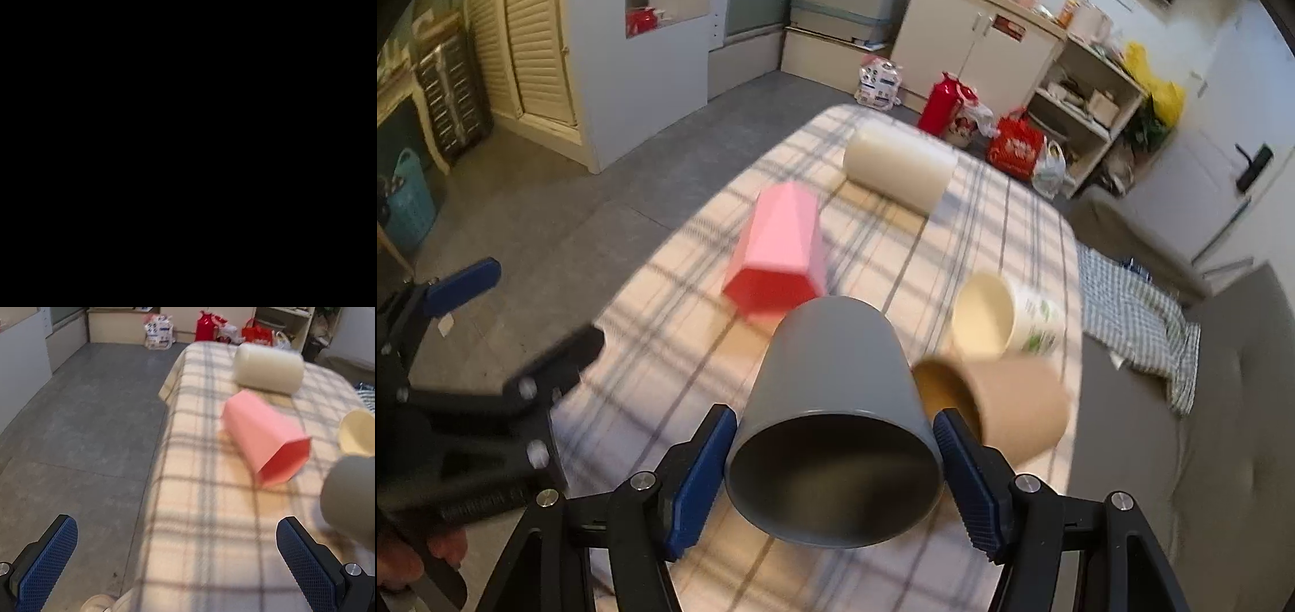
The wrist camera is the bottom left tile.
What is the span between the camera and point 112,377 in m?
1.31

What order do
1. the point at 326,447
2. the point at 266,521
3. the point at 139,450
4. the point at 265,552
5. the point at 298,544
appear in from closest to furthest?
the point at 298,544
the point at 265,552
the point at 266,521
the point at 326,447
the point at 139,450

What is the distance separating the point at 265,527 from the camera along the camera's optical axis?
207 millimetres

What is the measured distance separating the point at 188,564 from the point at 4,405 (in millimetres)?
1178

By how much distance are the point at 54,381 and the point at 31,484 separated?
2.540ft

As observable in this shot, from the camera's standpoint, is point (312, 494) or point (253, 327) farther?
point (253, 327)

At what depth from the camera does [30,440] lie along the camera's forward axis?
910 mm

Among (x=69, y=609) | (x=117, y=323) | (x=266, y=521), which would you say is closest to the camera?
(x=266, y=521)

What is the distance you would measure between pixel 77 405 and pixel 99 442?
0.31 m

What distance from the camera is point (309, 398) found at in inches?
15.02

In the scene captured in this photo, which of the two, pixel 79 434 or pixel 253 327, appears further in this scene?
pixel 253 327

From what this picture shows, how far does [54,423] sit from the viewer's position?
1.00 metres

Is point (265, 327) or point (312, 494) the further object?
point (265, 327)

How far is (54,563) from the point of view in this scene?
78mm

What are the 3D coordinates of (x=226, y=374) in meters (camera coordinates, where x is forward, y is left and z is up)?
(0.392, -0.068, 0.144)

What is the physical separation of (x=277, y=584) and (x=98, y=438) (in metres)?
0.93

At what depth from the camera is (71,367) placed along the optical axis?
137.3cm

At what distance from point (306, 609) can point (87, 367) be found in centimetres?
159.8

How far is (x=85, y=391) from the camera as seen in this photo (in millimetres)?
1196

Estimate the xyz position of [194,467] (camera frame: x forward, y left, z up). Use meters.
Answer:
(0.244, -0.007, -0.009)

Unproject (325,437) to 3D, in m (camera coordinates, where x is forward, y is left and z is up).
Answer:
(0.311, -0.199, 0.029)

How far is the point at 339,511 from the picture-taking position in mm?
155

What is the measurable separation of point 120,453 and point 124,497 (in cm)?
20.3
